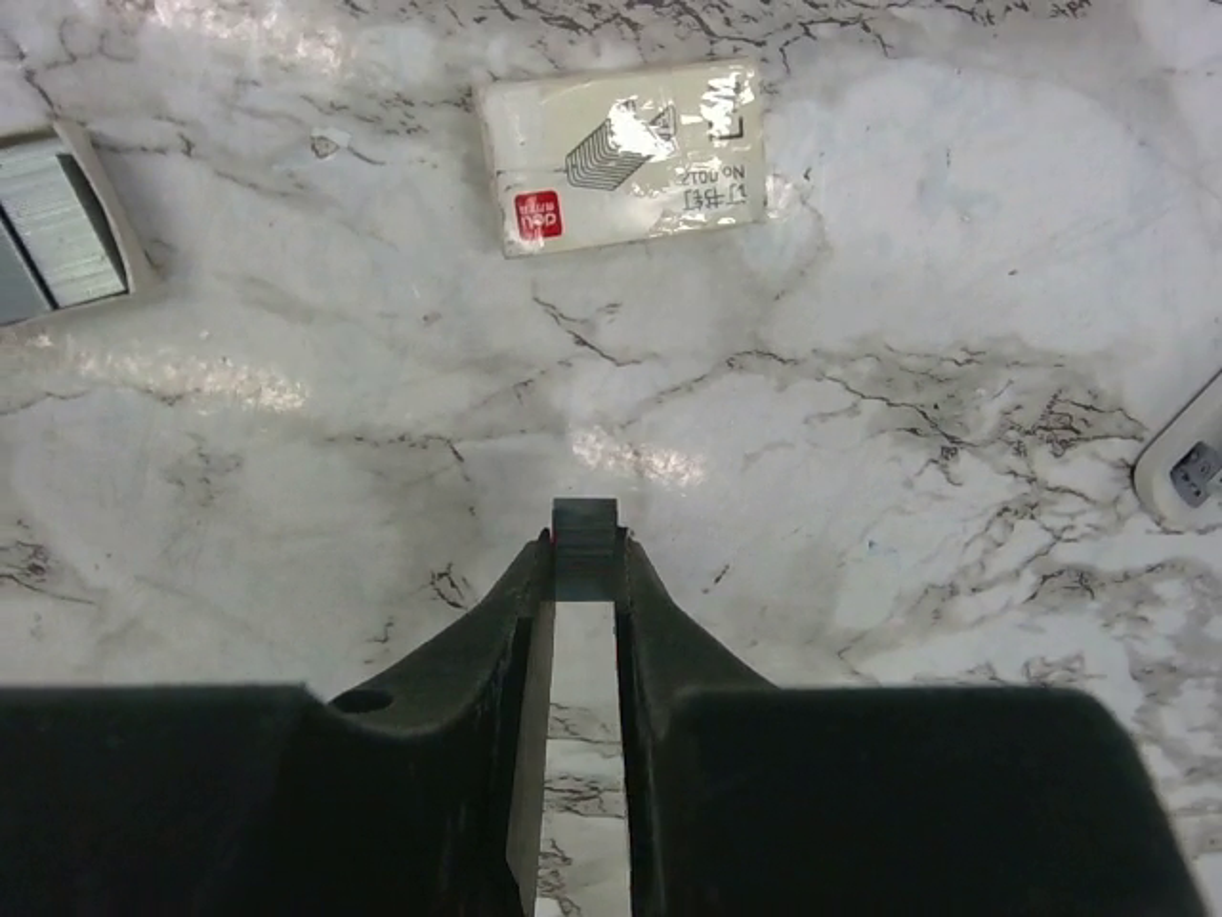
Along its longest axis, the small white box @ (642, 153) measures two inches.
